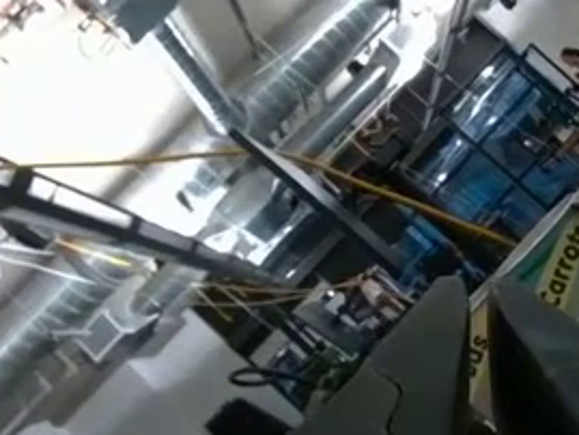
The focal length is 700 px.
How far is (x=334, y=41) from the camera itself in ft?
14.127

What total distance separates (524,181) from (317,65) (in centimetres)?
148.1

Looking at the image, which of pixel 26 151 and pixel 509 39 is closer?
pixel 26 151

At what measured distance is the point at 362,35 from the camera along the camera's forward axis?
4.314m

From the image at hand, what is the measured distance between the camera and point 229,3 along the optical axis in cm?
390.3

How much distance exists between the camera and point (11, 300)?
4219mm

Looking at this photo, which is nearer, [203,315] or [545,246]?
[545,246]

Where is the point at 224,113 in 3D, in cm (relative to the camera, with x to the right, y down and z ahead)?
(-35.7, -62.2, 424.4)

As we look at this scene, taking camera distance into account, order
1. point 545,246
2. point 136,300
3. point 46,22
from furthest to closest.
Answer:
point 136,300
point 46,22
point 545,246

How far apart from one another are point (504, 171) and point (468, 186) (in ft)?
0.819

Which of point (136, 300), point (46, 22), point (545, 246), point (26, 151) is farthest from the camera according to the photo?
point (136, 300)

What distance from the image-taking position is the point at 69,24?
3.069 metres

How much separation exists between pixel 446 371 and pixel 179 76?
3864mm

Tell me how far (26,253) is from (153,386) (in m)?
1.036

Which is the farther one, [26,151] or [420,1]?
[420,1]

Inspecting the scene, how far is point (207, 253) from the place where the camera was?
4.111 meters

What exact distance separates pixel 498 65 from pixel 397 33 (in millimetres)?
674

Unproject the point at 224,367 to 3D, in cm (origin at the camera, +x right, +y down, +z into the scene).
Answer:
(-35.0, 87.5, 428.8)

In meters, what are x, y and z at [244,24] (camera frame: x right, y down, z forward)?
(-0.245, -1.132, 4.153)

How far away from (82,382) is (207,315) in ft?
2.664

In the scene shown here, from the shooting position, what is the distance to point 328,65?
4.361 meters

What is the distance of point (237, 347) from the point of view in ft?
13.701

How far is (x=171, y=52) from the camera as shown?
363.6 centimetres
